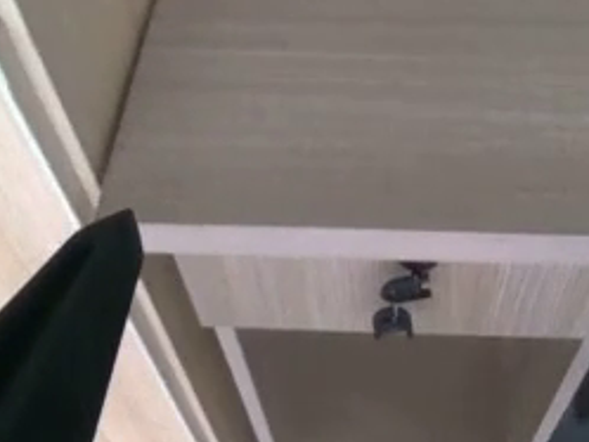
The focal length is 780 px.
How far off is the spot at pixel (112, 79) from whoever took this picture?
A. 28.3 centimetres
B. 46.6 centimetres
B
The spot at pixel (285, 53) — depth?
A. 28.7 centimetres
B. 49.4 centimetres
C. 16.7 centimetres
B
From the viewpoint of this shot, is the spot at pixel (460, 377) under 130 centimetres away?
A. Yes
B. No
A
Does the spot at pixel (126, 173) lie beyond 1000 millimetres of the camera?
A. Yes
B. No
B
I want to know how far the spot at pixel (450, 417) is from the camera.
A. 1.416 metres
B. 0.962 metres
B
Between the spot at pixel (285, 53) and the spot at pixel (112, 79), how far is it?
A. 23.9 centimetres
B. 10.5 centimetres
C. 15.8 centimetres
B
